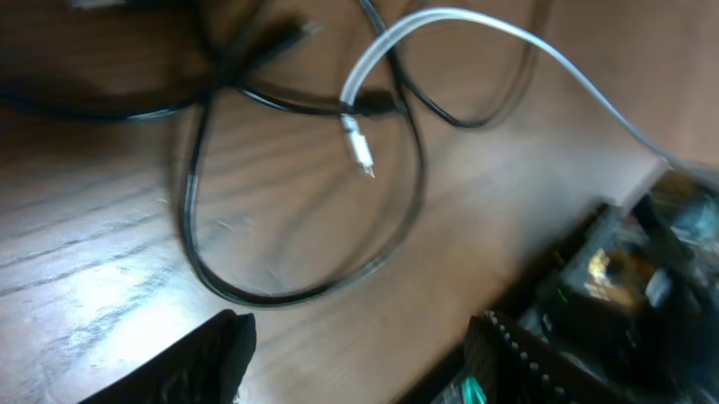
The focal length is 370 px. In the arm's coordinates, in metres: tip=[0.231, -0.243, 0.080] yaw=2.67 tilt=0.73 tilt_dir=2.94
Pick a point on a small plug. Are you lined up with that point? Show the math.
Small plug: at (355, 138)
Where the gripper would land, going straight down: (224, 233)
Error right in the picture ≈ 0.075 m
Error up in the picture ≈ 0.038 m
Picture right, in the arm's axes = (cos(yaw), sin(yaw)) = (cos(2.67), sin(2.67)) = (-0.891, 0.454)
Picture up, in the arm's axes = (-sin(yaw), cos(yaw)) = (-0.454, -0.891)
Move = error right × picture right + error up × picture up = 0.075 × (-0.891, 0.454) + 0.038 × (-0.454, -0.891) = (-0.084, 0.000) m
New position = tip + move = (0.231, -0.243) + (-0.084, 0.000) = (0.147, -0.243) m
Distance to move = √((-0.084)² + 0.000²) = 0.084 m
Lined up (within 0.02 m)? 0.084 ≥ 0.02, so no
